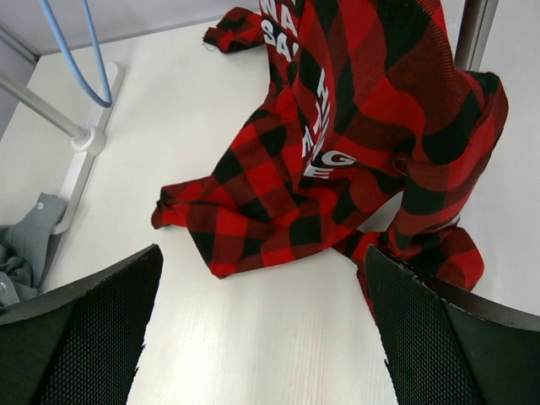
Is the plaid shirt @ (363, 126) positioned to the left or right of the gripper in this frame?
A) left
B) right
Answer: B
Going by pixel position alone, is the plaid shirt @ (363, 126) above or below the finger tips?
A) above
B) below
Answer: A
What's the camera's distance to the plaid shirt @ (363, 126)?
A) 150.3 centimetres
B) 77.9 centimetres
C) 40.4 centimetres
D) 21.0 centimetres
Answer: D
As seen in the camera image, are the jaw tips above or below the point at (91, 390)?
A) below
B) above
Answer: B
